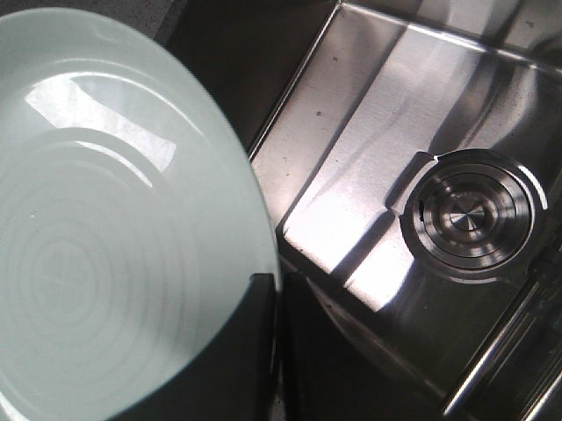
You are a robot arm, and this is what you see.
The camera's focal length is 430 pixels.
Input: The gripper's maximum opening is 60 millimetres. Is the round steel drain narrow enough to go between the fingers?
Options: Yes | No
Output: No
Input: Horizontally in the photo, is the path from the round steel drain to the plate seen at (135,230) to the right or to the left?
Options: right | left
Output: left
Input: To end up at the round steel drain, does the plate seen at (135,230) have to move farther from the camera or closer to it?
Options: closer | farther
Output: farther
